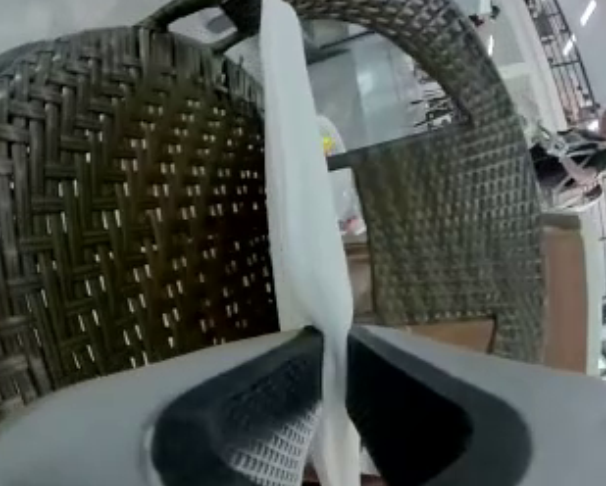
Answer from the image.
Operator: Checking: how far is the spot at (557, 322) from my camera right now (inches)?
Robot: 15.7
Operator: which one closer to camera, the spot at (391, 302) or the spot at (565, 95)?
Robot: spot at (391, 302)
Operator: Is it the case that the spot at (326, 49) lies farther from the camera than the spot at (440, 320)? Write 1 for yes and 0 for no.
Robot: 1
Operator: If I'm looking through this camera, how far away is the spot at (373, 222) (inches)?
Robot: 16.3
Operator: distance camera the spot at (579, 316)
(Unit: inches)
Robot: 15.0
